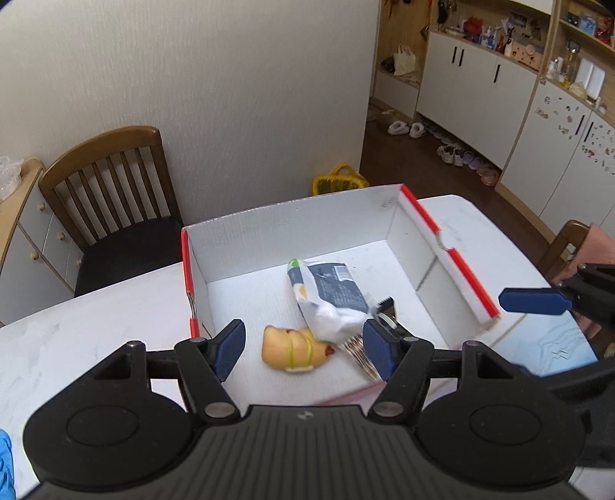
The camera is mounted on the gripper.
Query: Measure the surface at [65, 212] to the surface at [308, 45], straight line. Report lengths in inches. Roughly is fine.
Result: 40 inches
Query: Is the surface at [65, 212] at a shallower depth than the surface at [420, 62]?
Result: yep
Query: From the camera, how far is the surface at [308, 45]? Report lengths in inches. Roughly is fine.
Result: 32 inches
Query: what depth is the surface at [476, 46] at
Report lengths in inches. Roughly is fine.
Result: 54 inches
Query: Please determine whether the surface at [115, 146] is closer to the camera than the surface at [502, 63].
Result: yep
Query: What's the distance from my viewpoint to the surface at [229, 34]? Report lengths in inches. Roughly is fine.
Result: 27 inches
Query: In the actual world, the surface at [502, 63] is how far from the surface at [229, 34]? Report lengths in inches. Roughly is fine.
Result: 72 inches
